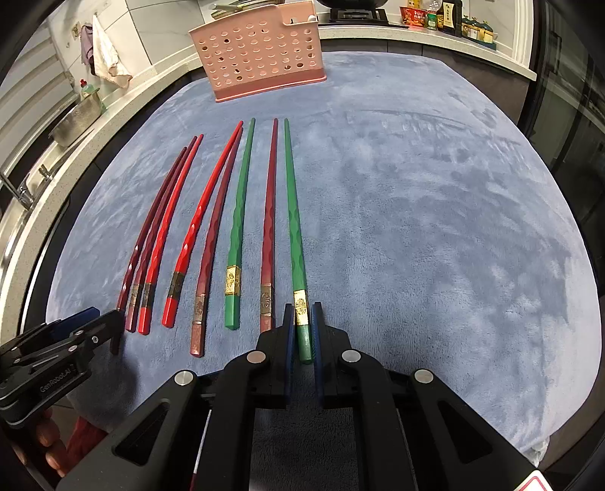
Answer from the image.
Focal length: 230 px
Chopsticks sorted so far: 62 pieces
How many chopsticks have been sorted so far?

62 pieces

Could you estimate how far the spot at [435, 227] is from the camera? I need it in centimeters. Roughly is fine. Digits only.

14

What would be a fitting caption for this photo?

A gripper reaches for a row of red and green chopsticks laid out on a blue-grey table.

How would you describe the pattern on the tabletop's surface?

It has a mottled, cloudy pattern in lighter and darker shades of blue-grey.

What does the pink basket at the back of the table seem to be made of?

It seems to be made of plastic.

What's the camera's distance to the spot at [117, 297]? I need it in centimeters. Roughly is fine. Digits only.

16

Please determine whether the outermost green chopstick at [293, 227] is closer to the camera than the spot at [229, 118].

yes

